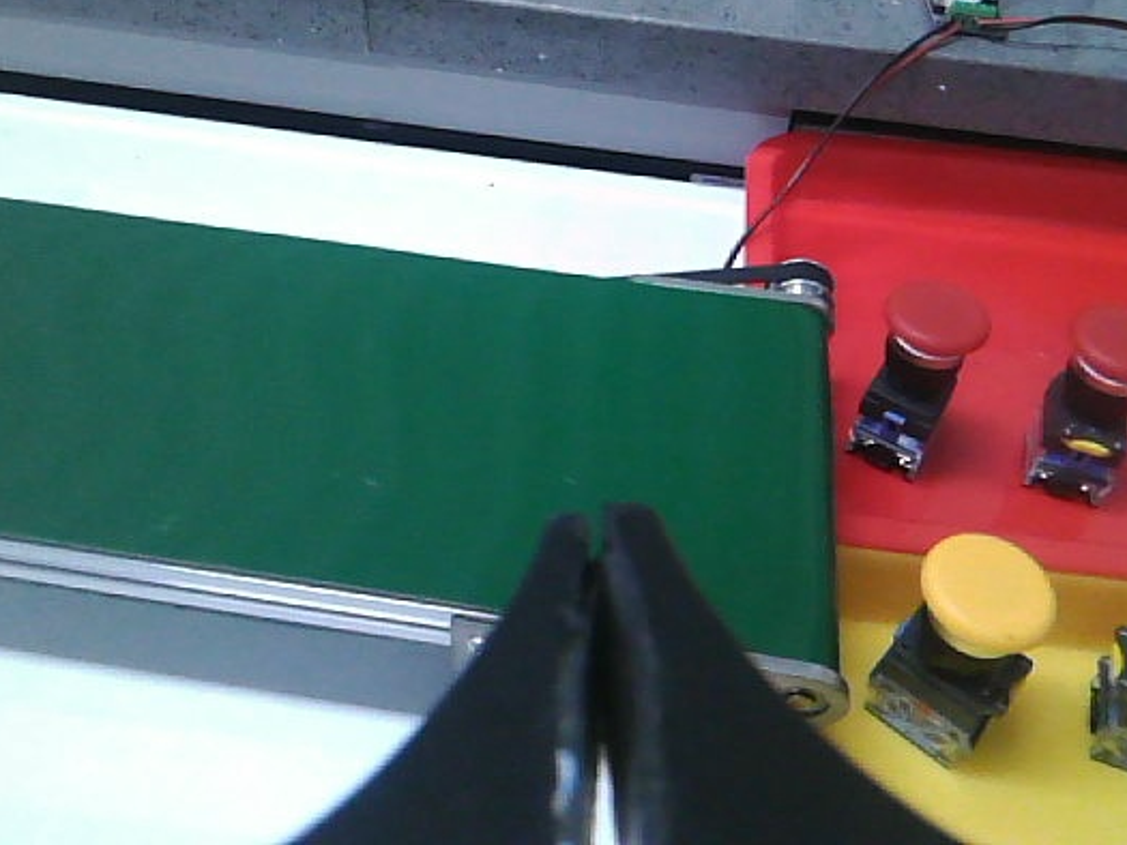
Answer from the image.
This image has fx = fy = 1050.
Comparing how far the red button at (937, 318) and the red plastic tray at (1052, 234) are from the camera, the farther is the red plastic tray.
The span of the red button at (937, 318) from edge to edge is 0.036 metres.
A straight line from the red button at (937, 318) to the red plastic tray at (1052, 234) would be 0.196 metres long.
